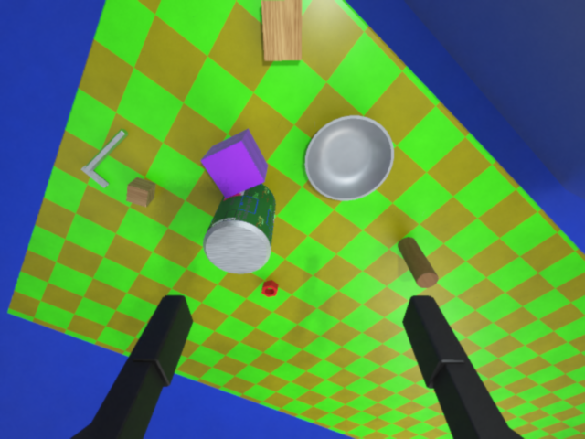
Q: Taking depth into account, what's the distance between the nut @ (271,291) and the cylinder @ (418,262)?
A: 24.1 centimeters.
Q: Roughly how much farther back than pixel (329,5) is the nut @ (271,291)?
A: 20.6 centimeters.
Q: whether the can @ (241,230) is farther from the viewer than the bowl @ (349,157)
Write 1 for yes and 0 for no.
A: 0
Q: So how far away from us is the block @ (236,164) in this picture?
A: 30.5 centimeters.
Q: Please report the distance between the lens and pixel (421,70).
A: 101.4 centimeters.
